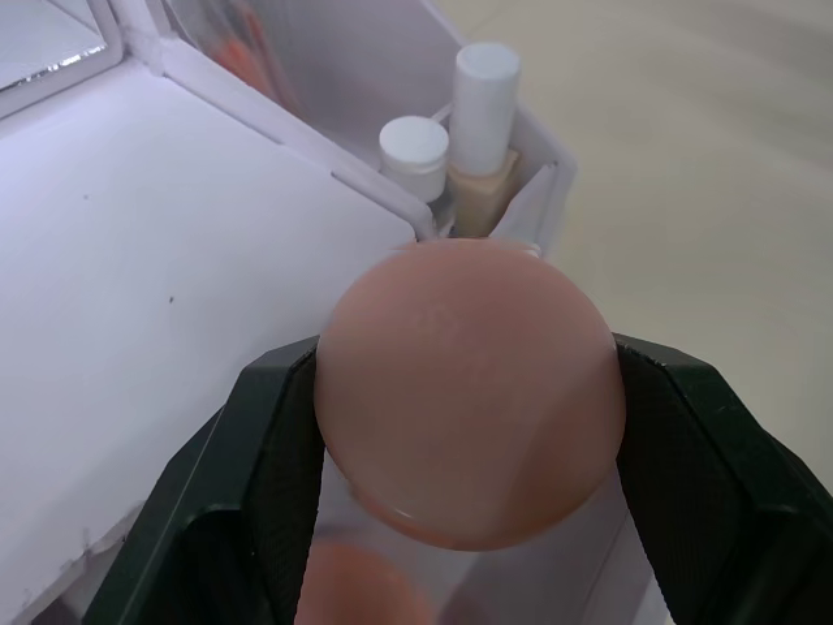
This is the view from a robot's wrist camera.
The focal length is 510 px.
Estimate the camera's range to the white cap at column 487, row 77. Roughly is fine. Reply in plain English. 7 in from the camera.
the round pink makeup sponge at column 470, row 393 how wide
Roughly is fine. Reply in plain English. Maybe 2 in.
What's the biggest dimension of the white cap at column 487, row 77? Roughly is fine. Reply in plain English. Best guess, 2 in.
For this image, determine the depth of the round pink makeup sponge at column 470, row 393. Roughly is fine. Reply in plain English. Somewhere near 3 in.
